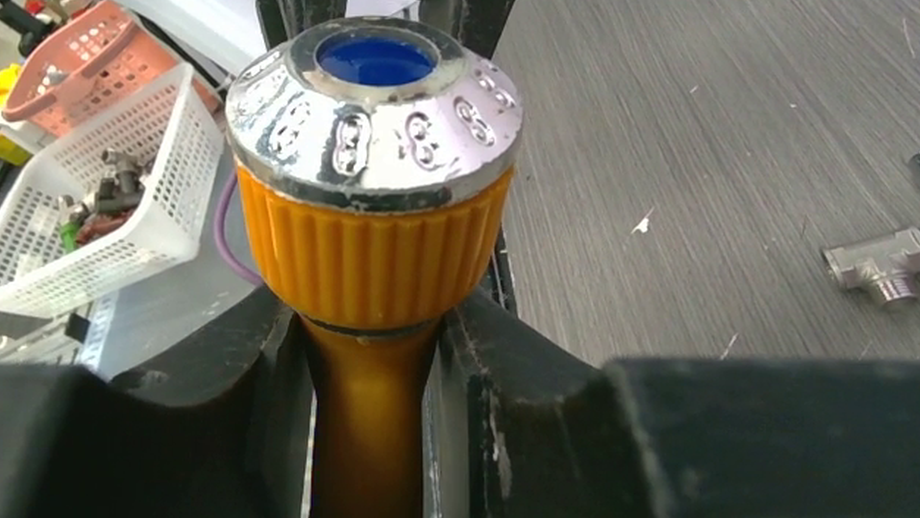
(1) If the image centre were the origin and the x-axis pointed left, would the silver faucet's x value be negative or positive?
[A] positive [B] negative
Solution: B
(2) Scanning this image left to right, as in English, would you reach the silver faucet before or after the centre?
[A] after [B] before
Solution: A
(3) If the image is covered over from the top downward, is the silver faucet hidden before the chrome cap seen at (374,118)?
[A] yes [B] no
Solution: B
